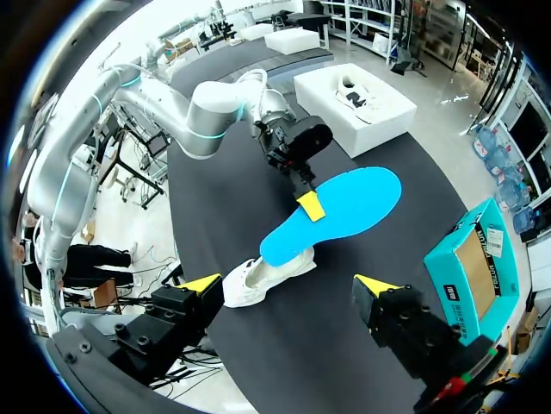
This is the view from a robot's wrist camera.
(1) Straight-line distance, the point at (223, 280) to the point at (167, 261)?
(A) 134.8 centimeters
(B) 199.5 centimeters
Solution: A
(2) Is the point at (223, 280) nearer to the point the photo was taken from than the point at (167, 261)?
(A) Yes
(B) No
Solution: A
(3) Checking: how far is the point at (343, 120) from my camera right now?
(A) 184.0 centimeters
(B) 369.3 centimeters
(C) 91.7 centimeters
(D) 45.7 centimeters
Solution: D
(4) Estimate depth: the point at (403, 204).
(A) 47.5 centimeters
(B) 23.3 centimeters
(C) 11.4 centimeters
Solution: A
